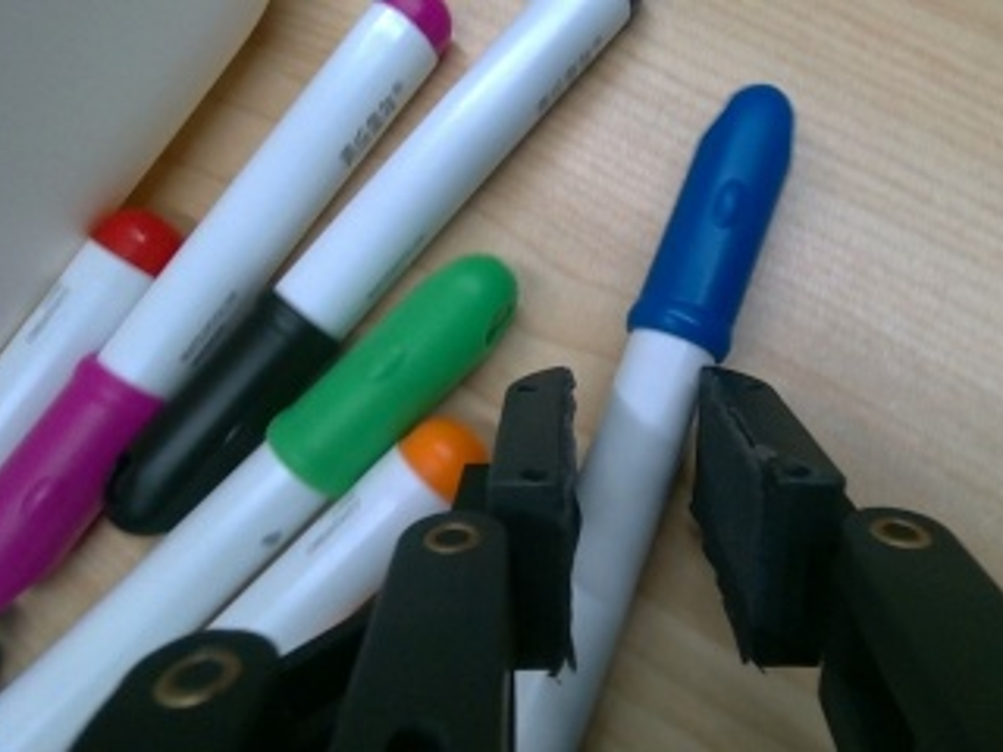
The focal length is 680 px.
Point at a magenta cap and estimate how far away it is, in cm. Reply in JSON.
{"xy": [32, 496], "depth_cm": 11.0}
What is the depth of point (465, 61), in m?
0.13
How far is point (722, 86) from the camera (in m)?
0.13
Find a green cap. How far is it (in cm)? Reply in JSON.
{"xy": [396, 368], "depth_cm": 10.8}
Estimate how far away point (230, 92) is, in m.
0.14
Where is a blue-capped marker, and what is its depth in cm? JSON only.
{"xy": [713, 220], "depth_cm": 11.1}
